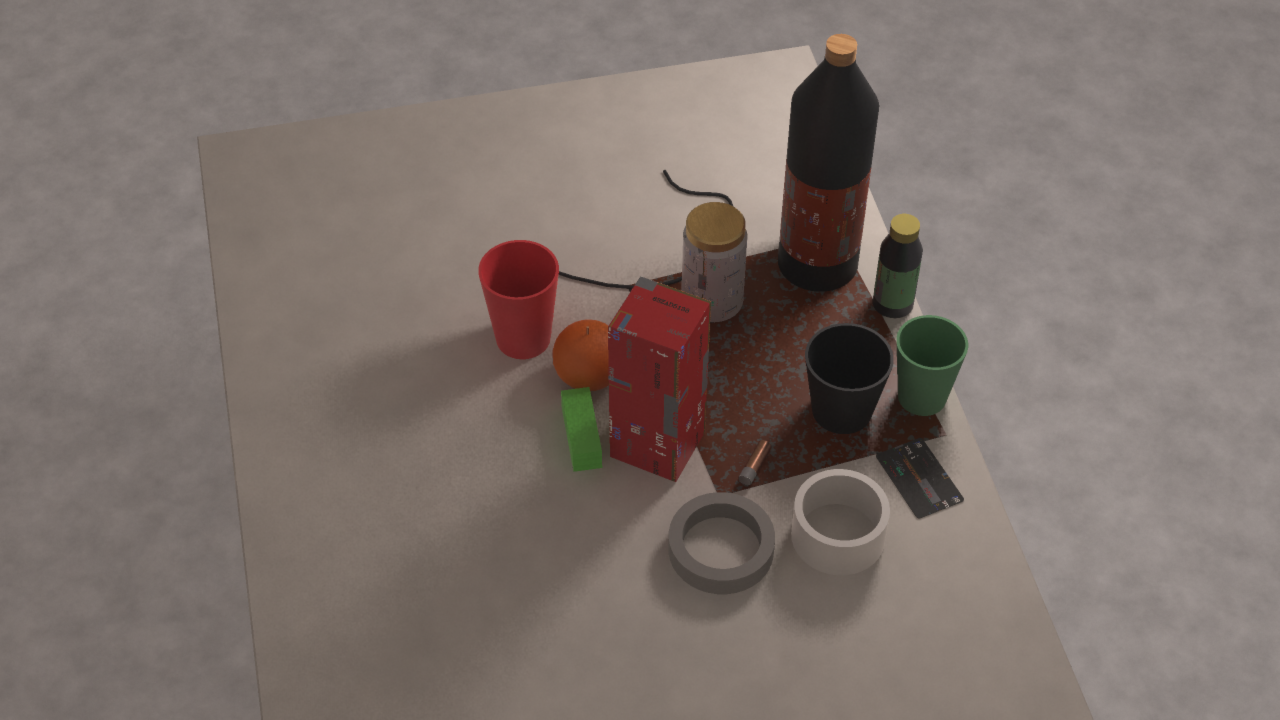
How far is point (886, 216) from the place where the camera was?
10.260 feet

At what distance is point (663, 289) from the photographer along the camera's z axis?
179.4cm

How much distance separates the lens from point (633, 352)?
177.6 cm

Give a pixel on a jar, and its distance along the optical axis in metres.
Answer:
(715,257), 1.951 metres

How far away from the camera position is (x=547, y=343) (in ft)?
6.580

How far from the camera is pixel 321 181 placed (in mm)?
2169

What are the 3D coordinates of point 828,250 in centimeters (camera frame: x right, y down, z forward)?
(19.8, -11.5, 201.3)

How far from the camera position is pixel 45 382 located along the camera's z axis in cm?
290.0

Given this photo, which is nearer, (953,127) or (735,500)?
(735,500)

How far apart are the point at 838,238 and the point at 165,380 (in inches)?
51.34

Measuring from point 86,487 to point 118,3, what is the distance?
1.088m

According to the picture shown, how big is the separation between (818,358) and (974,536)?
0.237m

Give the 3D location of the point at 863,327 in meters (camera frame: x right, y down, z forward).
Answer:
(0.224, -0.033, 1.917)

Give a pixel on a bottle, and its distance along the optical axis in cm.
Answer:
[827,171], 192.4 cm

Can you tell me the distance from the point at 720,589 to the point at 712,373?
0.271 metres

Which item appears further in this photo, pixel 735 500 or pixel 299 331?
pixel 299 331

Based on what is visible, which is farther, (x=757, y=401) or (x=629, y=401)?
(x=757, y=401)

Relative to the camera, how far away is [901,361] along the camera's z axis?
6.244 feet

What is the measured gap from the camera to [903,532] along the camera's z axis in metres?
1.863
